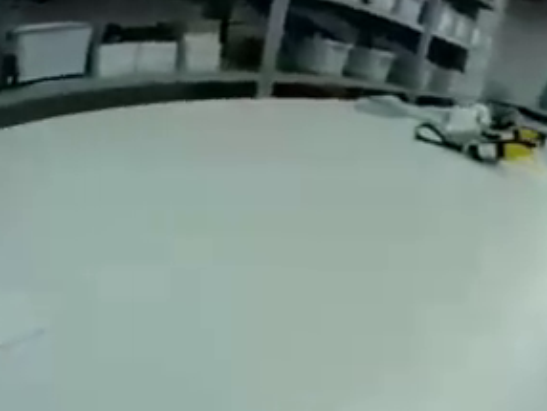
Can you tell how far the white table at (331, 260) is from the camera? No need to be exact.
28 centimeters
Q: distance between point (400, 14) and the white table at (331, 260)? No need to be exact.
337 centimeters
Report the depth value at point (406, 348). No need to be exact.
20 centimeters
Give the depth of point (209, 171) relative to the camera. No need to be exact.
44 centimeters
